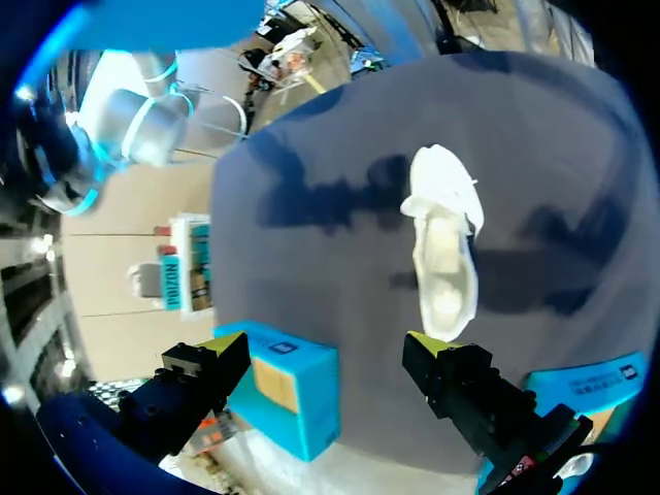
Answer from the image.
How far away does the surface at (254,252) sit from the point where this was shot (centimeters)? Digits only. 63.5
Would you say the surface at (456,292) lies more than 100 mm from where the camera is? Yes
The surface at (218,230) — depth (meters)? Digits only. 0.798
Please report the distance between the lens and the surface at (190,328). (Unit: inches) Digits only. 79.4
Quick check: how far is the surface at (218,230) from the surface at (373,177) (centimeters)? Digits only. 66.7
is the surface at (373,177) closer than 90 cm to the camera Yes
